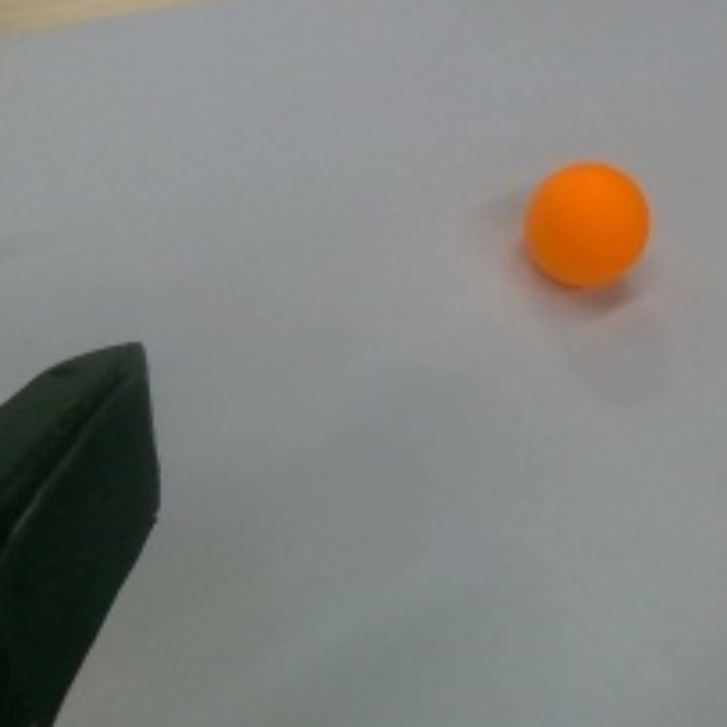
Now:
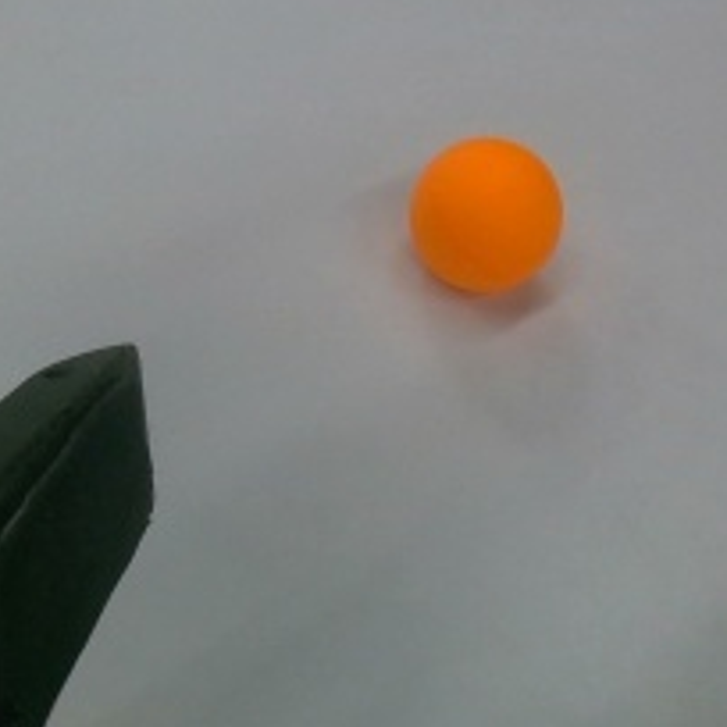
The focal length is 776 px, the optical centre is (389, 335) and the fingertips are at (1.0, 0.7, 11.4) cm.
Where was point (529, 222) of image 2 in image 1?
[621, 231]
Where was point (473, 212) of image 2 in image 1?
[580, 220]
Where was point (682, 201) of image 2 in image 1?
out of view
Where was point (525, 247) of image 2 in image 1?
[618, 251]
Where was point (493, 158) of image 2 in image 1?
[594, 179]
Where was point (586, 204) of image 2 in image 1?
[663, 220]
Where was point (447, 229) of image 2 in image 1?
[553, 236]
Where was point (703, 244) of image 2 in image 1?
out of view
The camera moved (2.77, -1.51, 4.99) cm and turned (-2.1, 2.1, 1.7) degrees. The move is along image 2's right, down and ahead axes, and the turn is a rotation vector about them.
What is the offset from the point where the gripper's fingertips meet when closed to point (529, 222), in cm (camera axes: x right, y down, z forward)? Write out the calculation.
Same point in image 1: (621, 231)
Lens distortion: small
With the camera's turn undone = (621, 231) rotated by (2.1, -2.1, -1.7) degrees = (588, 197)
Parallax in x = 588 - 529 = 59 px
Pixels from centre = 588 - 389 = 199 px
Depth = (focal length · move right - pixels from centre · move ahead) / parallax = (776 · 2.77 - 199 · 4.99) / 59 = (2149.52 - 993.01) / 59 = 1156.51 / 59 = 19.6 cm
Right of the camera = (x - centre x) · depth / focal length = (529 - 389) · 19.6 / 776 = 3.5 cm
Down from the camera = (y - centre y) · depth / focal length = (222 - 335) · 19.6 / 776 = -2.9 cm
From the fingertips = (right, down, depth) - fingertips = (3.5, -2.9, 19.6) - (1.0, 0.7, 11.4) = (2.5, -3.6, 8.2) cm
Between the fingers? no
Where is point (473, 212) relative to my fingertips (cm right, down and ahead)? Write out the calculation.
Same point in image 1: (580, 220)
Lens distortion: small
With the camera's turn undone = (580, 220) rotated by (2.1, -2.1, -1.7) degrees = (547, 187)
Parallax in x = 547 - 473 = 74 px
Pixels from centre = 547 - 389 = 158 px
Depth = (focal length · move right - pixels from centre · move ahead) / parallax = (776 · 2.77 - 158 · 4.99) / 74 = (2149.52 - 788.42) / 74 = 1361.1 / 74 = 18.4 cm
Right of the camera = (x - centre x) · depth / focal length = (473 - 389) · 18.4 / 776 = 2.0 cm
Down from the camera = (y - centre y) · depth / focal length = (212 - 335) · 18.4 / 776 = -2.9 cm
From the fingertips = (right, down, depth) - fingertips = (2.0, -2.9, 18.4) - (1.0, 0.7, 11.4) = (1.0, -3.6, 7.0) cm
Between the fingers? no
